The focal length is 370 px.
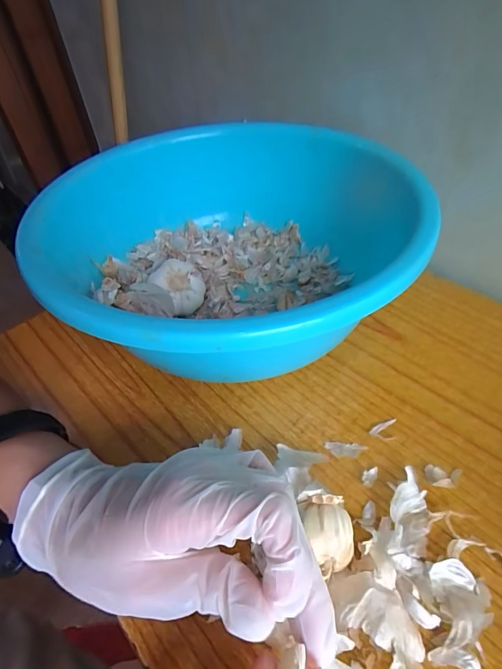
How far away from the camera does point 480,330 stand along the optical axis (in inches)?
13.18

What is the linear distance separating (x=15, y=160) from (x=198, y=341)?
236.7cm

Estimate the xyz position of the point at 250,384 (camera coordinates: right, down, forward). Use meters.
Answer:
(0.000, 0.042, 0.309)

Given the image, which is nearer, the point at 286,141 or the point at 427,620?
the point at 427,620

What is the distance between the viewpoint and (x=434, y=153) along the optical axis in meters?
0.352

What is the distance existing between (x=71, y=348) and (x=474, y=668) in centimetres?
35.9

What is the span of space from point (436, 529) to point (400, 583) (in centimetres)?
4.3

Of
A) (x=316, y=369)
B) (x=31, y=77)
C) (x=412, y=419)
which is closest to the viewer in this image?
(x=412, y=419)

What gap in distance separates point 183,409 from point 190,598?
153 millimetres

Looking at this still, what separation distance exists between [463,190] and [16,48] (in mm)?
1525

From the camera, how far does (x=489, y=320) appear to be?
0.342 meters

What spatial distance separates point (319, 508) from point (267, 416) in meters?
0.087

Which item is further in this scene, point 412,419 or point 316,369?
point 316,369

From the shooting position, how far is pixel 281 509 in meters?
0.149

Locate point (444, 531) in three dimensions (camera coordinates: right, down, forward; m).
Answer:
(0.119, 0.121, 0.226)

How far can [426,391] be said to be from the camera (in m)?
0.296

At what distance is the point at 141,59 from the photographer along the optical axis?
2.295 ft

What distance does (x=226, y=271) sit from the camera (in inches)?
15.62

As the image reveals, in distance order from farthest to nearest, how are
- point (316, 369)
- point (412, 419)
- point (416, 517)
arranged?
point (316, 369) > point (412, 419) > point (416, 517)

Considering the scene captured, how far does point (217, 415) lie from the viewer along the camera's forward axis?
291 mm

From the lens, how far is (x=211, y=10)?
0.445 m

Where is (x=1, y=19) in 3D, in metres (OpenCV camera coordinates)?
(-0.770, -0.972, 1.135)

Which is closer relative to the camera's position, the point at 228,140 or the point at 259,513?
the point at 259,513
